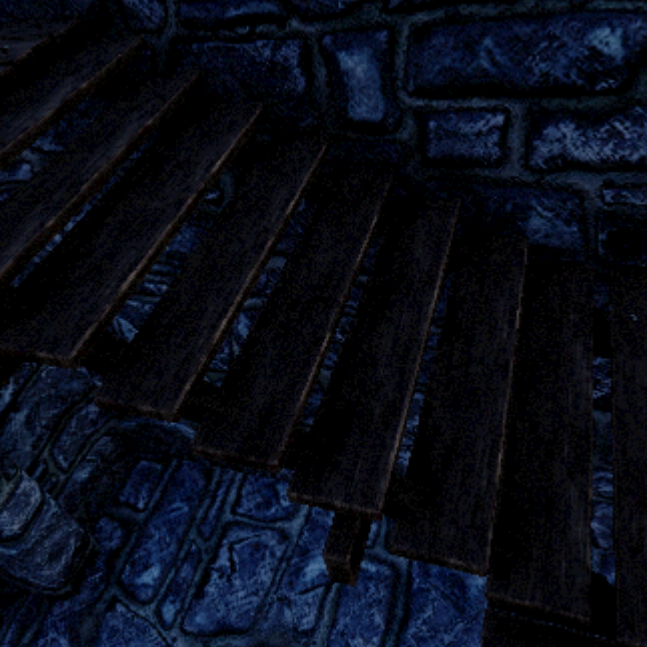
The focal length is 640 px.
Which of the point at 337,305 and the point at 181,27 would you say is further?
the point at 181,27

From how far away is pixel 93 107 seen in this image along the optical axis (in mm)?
3842

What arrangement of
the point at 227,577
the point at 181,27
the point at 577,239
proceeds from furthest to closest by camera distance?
the point at 227,577 → the point at 577,239 → the point at 181,27

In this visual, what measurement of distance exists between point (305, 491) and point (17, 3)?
3.16 meters

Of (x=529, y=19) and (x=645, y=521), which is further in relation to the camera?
(x=529, y=19)

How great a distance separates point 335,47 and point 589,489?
230cm

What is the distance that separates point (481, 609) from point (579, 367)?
3.29 meters

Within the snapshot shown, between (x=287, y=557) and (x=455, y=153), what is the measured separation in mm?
4207

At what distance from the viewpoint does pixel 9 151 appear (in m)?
2.53

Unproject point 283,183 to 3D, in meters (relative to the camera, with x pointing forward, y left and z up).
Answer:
(3.06, 0.20, 0.70)

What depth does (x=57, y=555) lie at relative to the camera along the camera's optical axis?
5830 mm

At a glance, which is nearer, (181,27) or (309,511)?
(181,27)

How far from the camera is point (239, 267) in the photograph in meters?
2.66

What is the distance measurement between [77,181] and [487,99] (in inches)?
77.0

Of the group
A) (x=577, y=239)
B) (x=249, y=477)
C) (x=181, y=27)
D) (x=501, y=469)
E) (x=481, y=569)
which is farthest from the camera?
(x=249, y=477)

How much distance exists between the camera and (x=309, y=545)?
6.14 metres

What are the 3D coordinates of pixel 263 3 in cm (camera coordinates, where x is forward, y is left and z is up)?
(302, 30, 160)

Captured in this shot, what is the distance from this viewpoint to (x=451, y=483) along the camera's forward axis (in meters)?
2.50

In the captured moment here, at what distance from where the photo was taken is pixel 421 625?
18.1ft

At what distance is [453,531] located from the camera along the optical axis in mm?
2372

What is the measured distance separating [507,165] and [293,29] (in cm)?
131

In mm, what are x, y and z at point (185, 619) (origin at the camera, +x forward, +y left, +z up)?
(5860, 1208, -2528)

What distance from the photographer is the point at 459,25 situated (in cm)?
283
